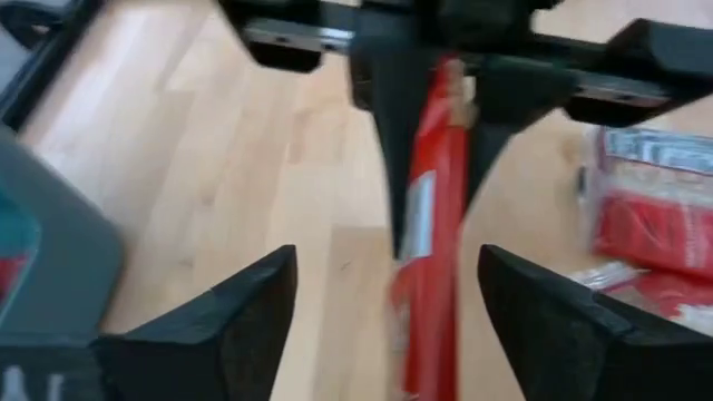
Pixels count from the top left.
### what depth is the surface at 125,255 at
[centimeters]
Maybe 25.8 centimeters.

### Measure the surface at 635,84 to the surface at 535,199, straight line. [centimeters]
12.0 centimeters

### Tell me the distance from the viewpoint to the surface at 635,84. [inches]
Maybe 5.0 inches.

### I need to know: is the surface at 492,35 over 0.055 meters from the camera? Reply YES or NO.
YES

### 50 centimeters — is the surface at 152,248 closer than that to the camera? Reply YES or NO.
YES

